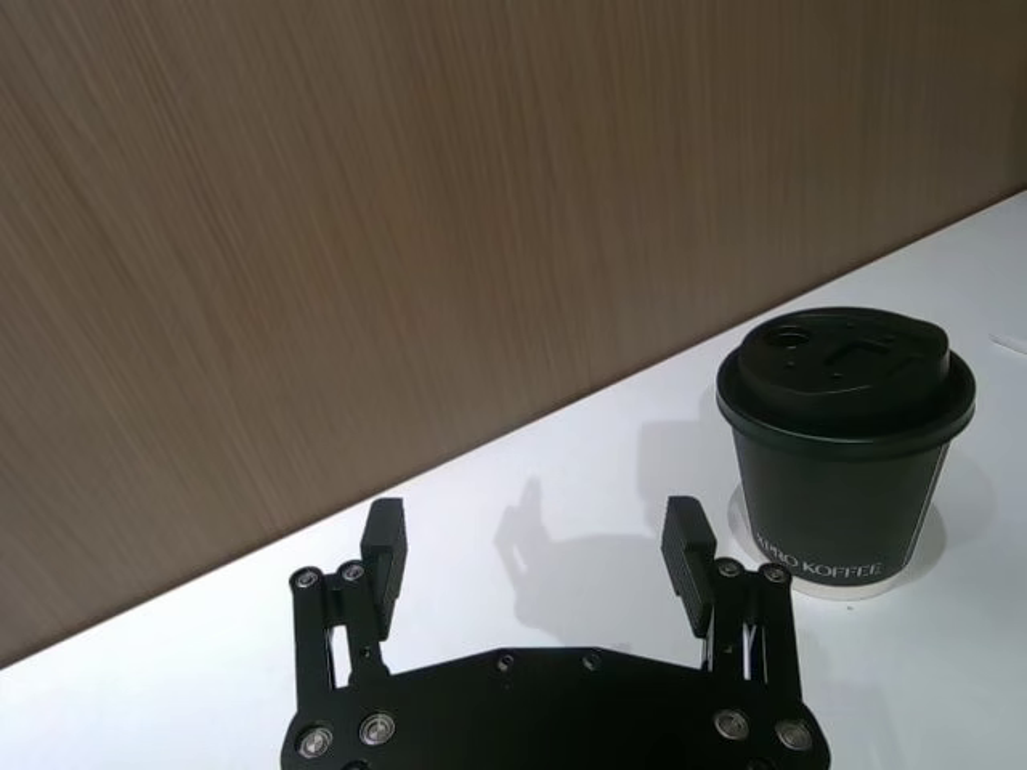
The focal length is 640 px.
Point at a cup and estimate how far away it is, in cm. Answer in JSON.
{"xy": [843, 441], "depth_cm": 21.6}
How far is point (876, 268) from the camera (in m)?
0.535
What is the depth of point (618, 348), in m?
0.459
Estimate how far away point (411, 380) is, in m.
0.393
